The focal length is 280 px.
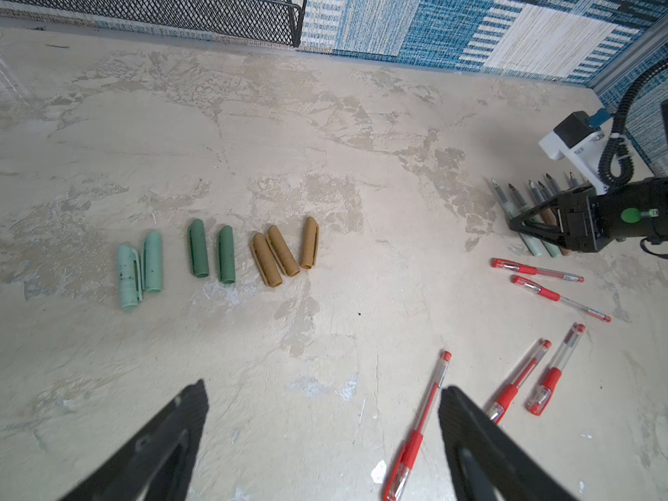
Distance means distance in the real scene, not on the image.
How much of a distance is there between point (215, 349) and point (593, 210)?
1.437 ft

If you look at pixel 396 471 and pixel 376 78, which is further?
pixel 376 78

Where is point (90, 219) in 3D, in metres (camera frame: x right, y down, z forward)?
(-0.245, -0.029, 0.270)

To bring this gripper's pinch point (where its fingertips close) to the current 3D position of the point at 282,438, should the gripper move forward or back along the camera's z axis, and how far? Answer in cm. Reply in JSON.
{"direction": "forward", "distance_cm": 15.5}

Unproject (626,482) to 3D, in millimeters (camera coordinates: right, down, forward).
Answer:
(319, 236, 329)

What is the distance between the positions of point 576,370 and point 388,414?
0.262 metres

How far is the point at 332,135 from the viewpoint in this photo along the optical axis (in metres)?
0.401

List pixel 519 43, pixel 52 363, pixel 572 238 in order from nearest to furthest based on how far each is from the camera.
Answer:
pixel 52 363
pixel 572 238
pixel 519 43

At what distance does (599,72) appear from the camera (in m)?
0.693

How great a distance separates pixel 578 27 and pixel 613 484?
73.1cm

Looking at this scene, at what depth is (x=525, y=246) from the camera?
16.67 inches

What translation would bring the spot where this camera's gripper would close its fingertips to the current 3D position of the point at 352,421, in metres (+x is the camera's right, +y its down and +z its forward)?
(0.022, 0.103, 0.176)

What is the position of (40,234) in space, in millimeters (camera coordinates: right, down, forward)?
(-278, -14, 253)

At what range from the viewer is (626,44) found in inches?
25.33

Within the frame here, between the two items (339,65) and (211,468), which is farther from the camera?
(339,65)

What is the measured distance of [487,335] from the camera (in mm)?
348

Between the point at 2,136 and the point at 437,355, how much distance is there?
1.686 feet

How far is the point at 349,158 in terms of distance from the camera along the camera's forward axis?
393 mm

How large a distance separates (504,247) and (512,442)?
39.9cm

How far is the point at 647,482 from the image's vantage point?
1.102ft

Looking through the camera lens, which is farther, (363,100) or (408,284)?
(363,100)

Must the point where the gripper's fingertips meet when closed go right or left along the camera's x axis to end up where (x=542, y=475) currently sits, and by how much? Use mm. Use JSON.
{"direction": "right", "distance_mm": 48}

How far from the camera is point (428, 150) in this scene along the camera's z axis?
17.55 inches

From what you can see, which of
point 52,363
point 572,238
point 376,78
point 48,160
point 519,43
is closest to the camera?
point 52,363

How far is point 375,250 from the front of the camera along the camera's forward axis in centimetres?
34.9

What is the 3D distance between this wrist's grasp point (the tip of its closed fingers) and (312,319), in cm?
20.2

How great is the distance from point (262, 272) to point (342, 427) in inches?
6.33
